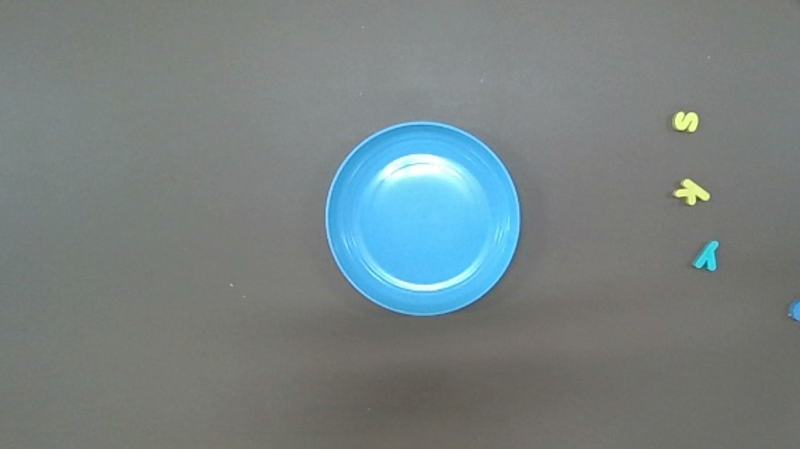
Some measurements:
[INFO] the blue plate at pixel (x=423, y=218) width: 196 millimetres
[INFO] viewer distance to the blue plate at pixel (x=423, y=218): 571 millimetres
